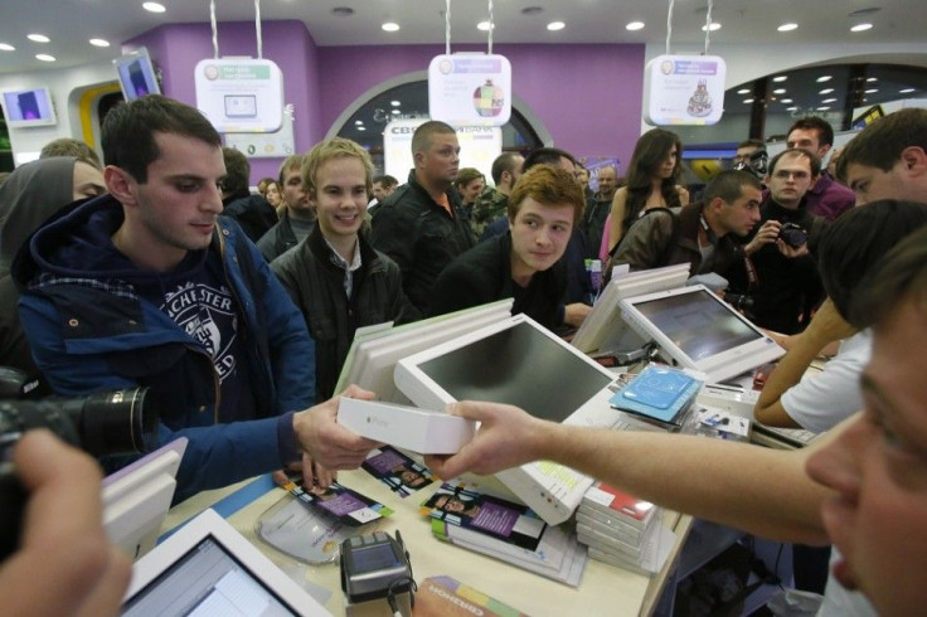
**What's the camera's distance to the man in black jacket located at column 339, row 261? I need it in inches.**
69.2

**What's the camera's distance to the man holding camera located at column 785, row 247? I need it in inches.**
86.4

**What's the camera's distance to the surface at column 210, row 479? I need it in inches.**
41.9

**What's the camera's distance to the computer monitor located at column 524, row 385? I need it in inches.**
46.0

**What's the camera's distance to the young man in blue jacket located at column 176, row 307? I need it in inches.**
49.8

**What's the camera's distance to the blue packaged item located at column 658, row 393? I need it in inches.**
46.3

